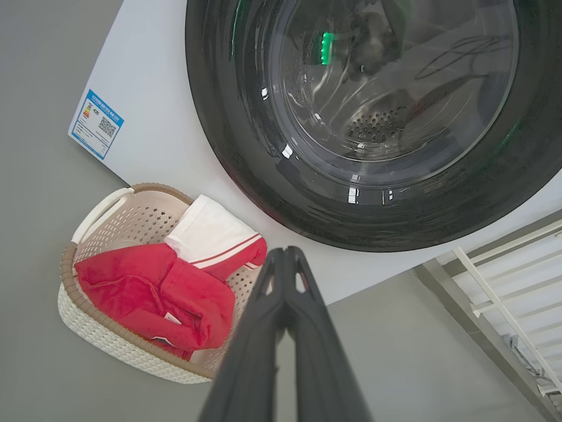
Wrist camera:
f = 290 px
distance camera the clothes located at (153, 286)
approximately 42 cm
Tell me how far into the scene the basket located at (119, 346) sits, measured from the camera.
approximately 33 cm
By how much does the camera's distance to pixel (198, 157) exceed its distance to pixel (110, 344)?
approximately 12 cm
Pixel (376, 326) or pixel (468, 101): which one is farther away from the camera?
pixel (376, 326)
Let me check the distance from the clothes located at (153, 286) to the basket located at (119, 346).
approximately 10 cm
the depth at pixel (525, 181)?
approximately 32 cm
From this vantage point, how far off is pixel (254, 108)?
approximately 37 cm
